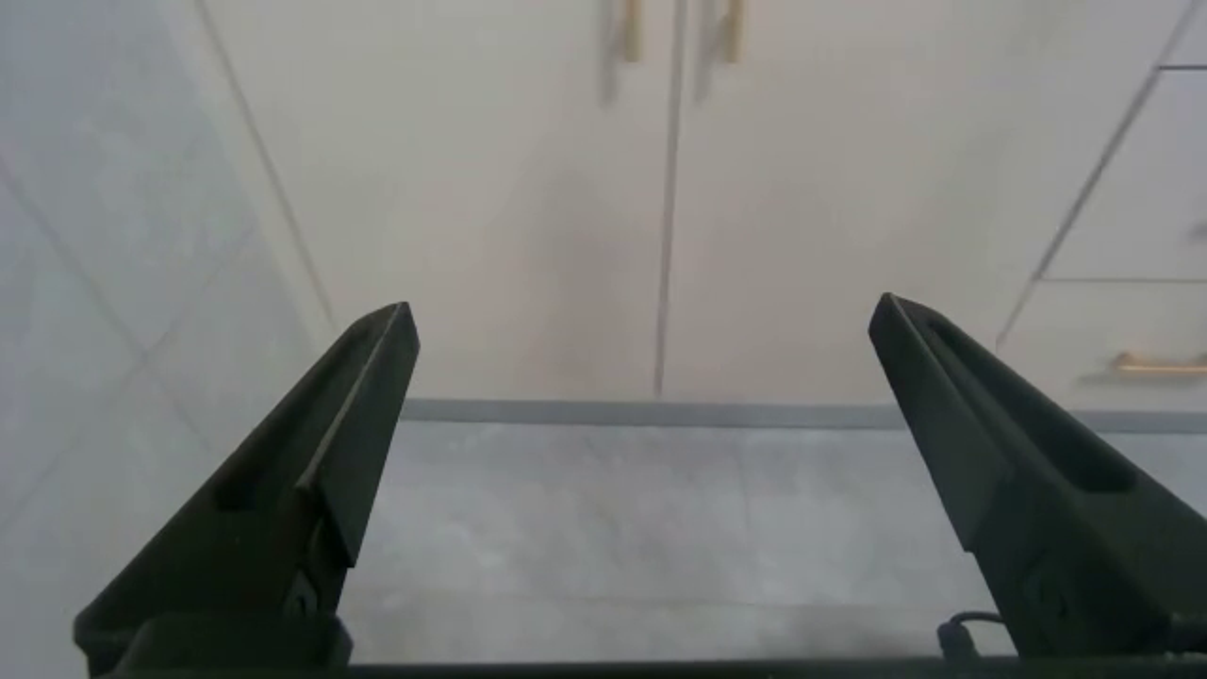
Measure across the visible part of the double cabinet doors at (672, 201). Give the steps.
Physical span ≈ 76.8 cm
Endpoints: (289, 201), (1074, 201)
Span in the image = 1074 − 289 = 785 px
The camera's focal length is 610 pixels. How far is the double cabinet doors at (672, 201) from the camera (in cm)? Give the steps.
Distance from the camera = focal length × physical span / span in the image = 610 × 76.8 / 785 = 59.7 cm
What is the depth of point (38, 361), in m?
0.41
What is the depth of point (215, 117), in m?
0.56
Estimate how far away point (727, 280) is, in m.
0.66
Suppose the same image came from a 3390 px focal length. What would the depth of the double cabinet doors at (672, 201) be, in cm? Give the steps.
Distance from the camera = focal length × physical span / span in the image = 3390 × 76.8 / 785 = 331.7 cm
